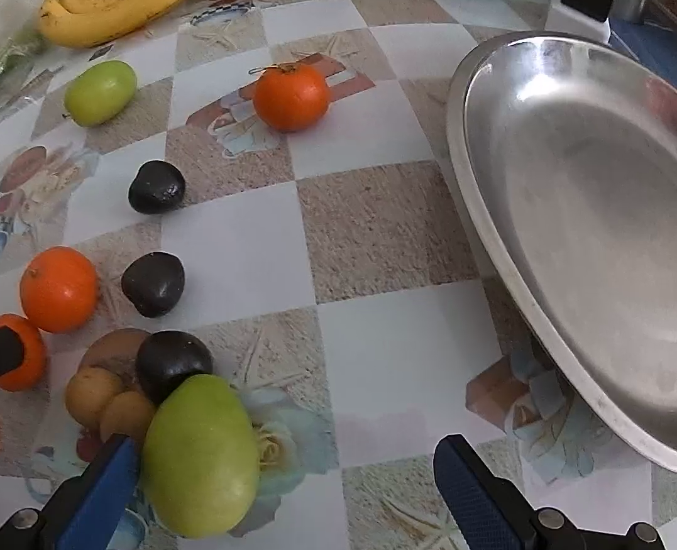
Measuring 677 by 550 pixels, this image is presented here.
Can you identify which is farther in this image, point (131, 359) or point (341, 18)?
point (341, 18)

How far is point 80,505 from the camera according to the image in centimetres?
5.9

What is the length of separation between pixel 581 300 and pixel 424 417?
0.278 ft

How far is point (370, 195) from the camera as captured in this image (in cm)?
16.6

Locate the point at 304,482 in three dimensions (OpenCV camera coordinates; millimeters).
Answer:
(-10, 72, 120)

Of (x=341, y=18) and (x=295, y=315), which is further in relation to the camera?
(x=341, y=18)

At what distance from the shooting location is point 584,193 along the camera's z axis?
16.2 cm

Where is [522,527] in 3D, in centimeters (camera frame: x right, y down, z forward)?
(4.1, 5.0, 6.2)

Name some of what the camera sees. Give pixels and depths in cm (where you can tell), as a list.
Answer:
- metal tray [620, 234]
- green mango [200, 457]: 9.5 cm

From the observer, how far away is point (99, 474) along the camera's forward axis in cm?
7.2

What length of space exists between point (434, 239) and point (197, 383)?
0.11 meters

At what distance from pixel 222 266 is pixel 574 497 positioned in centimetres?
17.2

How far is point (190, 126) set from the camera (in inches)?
7.71

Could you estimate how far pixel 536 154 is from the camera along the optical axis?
17.0 centimetres

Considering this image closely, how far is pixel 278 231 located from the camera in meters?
0.16

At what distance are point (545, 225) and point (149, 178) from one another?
177 mm

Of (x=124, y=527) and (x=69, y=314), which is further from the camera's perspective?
(x=69, y=314)

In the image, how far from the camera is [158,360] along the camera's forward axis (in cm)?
12.0
